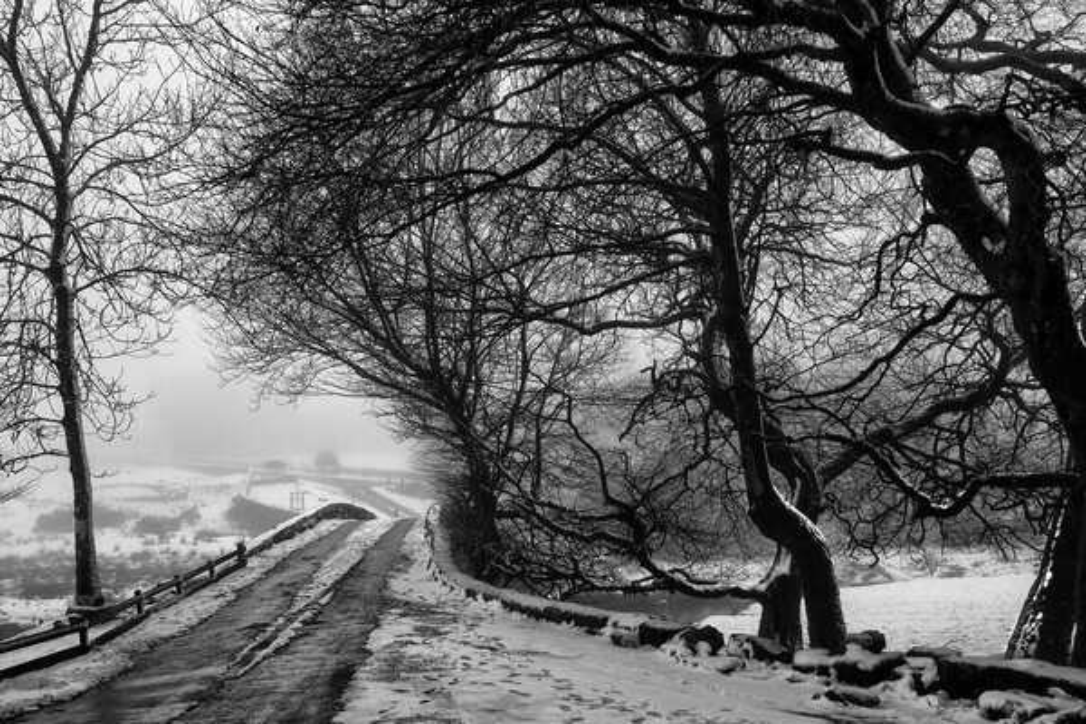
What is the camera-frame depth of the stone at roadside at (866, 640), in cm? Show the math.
Edges: (848, 634), (885, 648)
Physical size parallel to the image plane ≈ 37.7 cm
Size in pixels = √((885 − 848)² + (648 − 634)²) = 40 px
Focal length ≈ 800 px
Depth = focal length × physical size ÷ size in pixels = 800 × 37.7 ÷ 40 = 754.0 cm
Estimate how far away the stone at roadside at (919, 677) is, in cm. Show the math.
Edges: (918, 654), (918, 695)
Physical size parallel to the image plane ≈ 31.9 cm
Size in pixels = 695 − 654 = 41 px
Depth = focal length × physical size ÷ size in pixels = 800 × 31.9 ÷ 41 = 622.4 cm
